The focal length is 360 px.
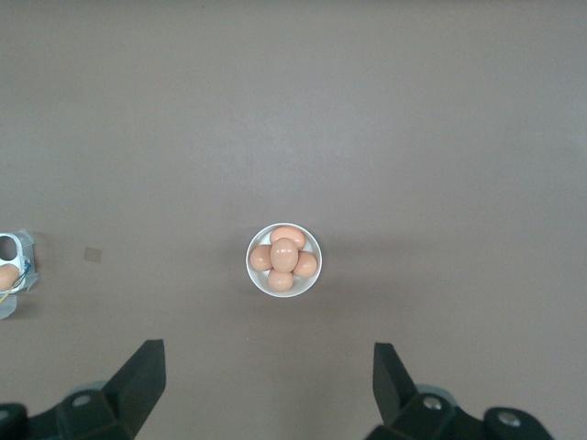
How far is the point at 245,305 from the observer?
617 mm

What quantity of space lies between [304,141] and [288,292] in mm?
249

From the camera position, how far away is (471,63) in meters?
0.574

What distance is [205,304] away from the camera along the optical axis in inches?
24.27

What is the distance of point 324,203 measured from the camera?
0.598 metres

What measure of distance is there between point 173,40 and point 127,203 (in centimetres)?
27.9

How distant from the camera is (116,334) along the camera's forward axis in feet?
2.037

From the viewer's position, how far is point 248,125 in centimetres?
58.5

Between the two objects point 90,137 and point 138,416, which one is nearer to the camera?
point 138,416

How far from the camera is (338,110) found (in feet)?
1.910

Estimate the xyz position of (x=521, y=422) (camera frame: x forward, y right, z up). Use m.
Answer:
(0.093, 0.060, -0.053)

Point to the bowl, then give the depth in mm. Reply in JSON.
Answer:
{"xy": [307, 283], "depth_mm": 568}

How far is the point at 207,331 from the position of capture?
2.039 feet

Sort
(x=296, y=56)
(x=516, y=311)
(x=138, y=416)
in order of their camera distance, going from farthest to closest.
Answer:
(x=516, y=311) → (x=296, y=56) → (x=138, y=416)

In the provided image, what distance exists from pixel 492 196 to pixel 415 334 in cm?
27.2

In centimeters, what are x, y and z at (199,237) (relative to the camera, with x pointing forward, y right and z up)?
(60.4, -16.4, -2.8)

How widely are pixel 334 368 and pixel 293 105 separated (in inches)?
18.05
